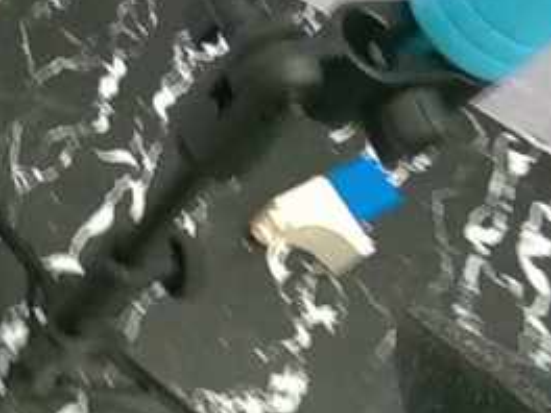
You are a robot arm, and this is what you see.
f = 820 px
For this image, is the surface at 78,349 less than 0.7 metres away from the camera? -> yes
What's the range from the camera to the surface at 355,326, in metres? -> Somewhere near 0.472 metres.
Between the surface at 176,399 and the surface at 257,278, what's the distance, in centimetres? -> Just about 8.8 centimetres.
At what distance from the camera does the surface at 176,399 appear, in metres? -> The surface at 176,399 sits about 0.401 metres away.
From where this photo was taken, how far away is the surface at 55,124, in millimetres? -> Looks like 444 millimetres.
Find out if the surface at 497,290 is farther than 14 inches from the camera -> yes
